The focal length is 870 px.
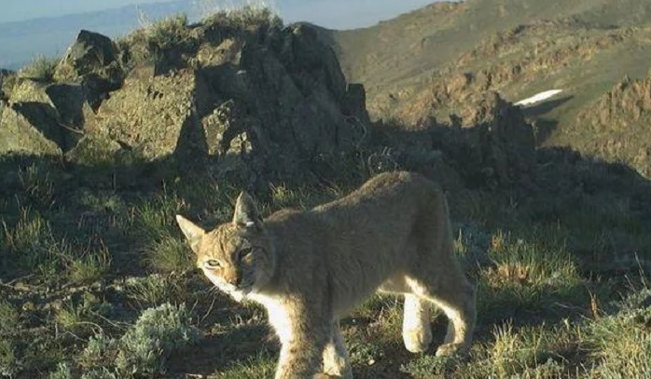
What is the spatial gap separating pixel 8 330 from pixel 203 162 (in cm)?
395

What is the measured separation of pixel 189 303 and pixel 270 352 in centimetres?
133

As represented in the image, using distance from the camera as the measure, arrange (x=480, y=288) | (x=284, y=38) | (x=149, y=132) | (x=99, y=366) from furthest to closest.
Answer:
(x=284, y=38)
(x=149, y=132)
(x=480, y=288)
(x=99, y=366)

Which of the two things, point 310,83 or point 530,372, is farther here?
point 310,83

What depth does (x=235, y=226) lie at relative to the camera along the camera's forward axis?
623 centimetres

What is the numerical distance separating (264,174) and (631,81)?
110 ft

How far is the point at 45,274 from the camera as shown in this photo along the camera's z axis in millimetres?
8787

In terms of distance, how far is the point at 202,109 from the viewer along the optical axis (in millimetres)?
11525

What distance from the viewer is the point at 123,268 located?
9.01 metres

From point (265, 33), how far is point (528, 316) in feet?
23.9

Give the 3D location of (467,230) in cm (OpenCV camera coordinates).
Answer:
(169, 49, 1029)

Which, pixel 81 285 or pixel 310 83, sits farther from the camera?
pixel 310 83

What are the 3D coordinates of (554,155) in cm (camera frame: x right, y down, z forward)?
(431, -63, 1627)

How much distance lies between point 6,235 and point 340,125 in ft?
17.3

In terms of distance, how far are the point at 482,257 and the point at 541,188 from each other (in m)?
5.40

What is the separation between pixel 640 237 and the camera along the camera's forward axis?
11035 millimetres

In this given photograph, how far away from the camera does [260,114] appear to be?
39.9 ft

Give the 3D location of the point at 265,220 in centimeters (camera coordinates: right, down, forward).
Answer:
(-46, 24, 676)

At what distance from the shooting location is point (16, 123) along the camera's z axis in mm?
11603

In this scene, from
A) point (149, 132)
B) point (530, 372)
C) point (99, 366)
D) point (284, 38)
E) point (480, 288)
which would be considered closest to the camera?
point (530, 372)

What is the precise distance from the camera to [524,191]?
13952mm

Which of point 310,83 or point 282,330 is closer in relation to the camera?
point 282,330

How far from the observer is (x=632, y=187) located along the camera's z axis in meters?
15.1
